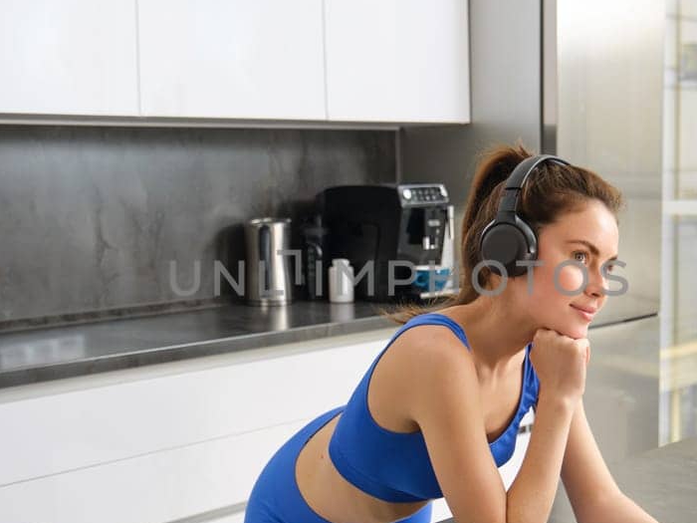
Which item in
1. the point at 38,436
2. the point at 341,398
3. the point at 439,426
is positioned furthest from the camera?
the point at 341,398

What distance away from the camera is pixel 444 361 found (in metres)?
1.34

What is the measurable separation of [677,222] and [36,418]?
91.3 inches

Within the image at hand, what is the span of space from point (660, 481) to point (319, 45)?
1805 mm

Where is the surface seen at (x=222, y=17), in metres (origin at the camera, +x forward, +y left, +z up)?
(2.82, 0.31, 0.61)

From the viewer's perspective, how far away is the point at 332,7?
3.07 meters

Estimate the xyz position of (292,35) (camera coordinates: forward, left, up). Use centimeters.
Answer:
(298, 15, 60)

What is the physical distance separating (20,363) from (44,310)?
0.64 m

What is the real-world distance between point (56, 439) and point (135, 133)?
105 cm

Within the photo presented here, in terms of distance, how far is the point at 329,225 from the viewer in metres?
3.32

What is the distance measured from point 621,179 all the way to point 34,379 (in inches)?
74.9

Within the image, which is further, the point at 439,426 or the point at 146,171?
the point at 146,171

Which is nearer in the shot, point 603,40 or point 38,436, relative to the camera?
point 38,436

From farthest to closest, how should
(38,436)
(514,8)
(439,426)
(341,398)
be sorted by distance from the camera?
(514,8) → (341,398) → (38,436) → (439,426)

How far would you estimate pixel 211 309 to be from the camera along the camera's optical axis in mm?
3170

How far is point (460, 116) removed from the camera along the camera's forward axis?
3.41 m

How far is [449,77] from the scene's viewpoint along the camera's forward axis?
3.37 metres

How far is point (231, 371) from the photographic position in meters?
2.53

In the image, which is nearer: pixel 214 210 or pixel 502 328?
pixel 502 328

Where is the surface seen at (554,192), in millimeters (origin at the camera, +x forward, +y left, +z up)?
(1357, -250, 84)

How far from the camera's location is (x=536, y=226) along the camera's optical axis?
135cm

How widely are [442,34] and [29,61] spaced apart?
131 cm

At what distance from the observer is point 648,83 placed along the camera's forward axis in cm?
347
